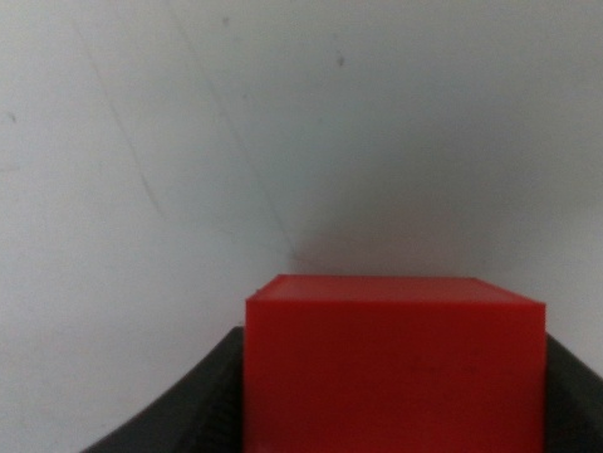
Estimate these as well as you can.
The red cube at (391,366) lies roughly 0.018 m from the fingertips.
